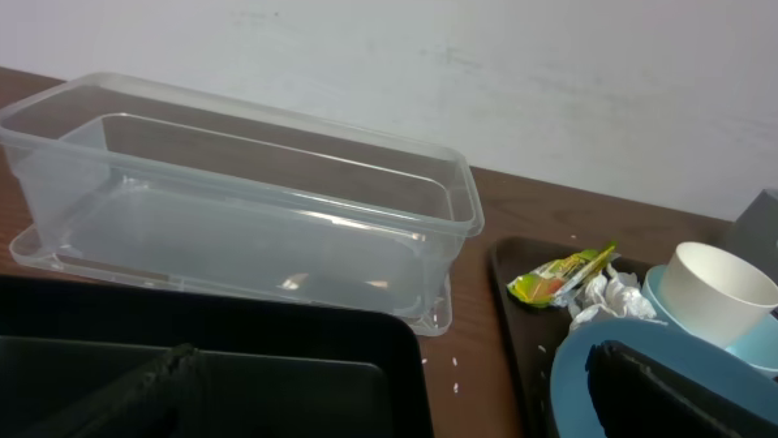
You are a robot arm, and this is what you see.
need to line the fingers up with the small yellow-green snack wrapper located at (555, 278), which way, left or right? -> right
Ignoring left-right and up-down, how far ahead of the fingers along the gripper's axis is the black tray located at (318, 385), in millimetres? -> 122
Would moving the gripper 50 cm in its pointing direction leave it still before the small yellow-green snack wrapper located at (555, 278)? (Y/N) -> N
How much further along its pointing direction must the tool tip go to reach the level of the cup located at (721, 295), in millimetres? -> 178
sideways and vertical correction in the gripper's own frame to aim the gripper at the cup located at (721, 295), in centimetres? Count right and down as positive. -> +23.8, +11.4
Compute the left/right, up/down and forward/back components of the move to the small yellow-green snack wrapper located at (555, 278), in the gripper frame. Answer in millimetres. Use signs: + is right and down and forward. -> +148, +152, +255
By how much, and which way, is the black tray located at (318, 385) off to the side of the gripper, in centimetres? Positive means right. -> -4.8
